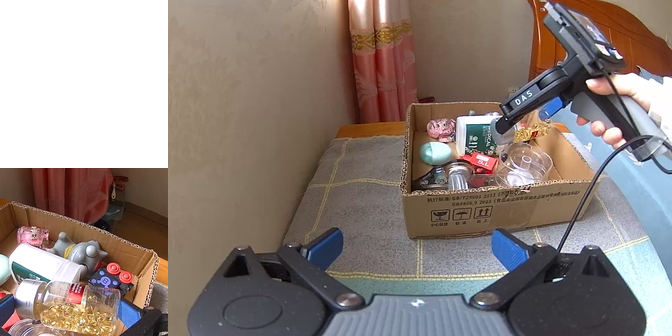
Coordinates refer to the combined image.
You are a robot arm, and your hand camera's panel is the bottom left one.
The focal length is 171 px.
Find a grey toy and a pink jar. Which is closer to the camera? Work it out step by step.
Grey toy: at (80, 252), depth ≈ 22.7 cm
Pink jar: at (31, 236), depth ≈ 26.8 cm
Compare the depths: 22.7 < 26.8
Closer to the camera: grey toy
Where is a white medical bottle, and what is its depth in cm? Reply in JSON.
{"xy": [43, 267], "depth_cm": 19.2}
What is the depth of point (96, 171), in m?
0.751
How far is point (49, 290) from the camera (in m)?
0.128
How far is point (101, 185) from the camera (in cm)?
85.7
